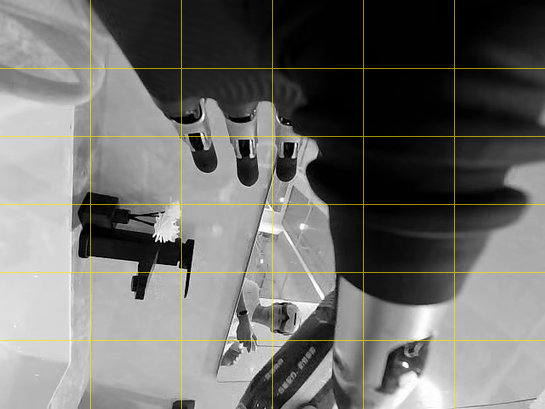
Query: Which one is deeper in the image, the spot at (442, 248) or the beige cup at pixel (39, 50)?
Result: beige cup at pixel (39, 50)
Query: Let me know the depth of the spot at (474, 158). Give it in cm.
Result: 5.3
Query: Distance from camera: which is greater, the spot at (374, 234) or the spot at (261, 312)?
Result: spot at (261, 312)
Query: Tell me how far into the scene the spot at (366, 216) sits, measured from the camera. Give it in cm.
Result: 6.3
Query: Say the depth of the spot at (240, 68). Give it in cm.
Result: 7.2
